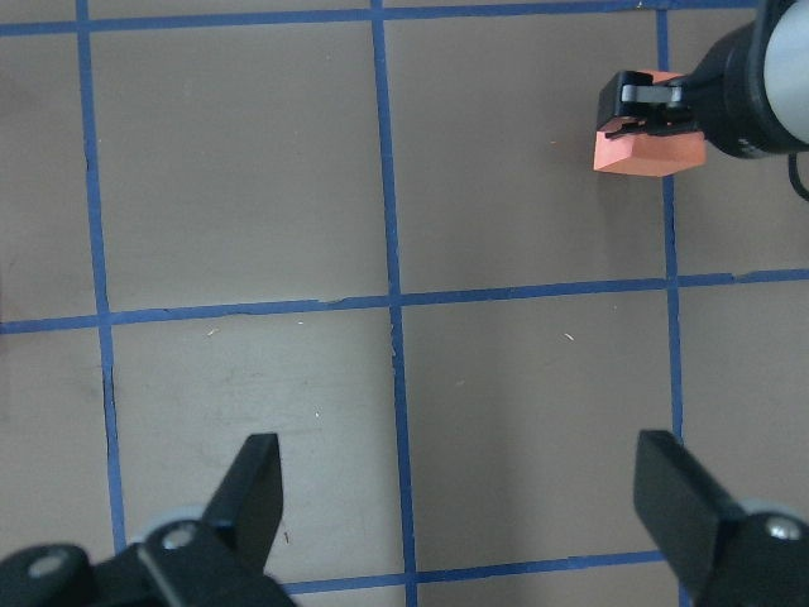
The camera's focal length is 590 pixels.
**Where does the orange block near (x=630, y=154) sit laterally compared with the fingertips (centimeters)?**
About 13.8 centimeters to the right, I think.

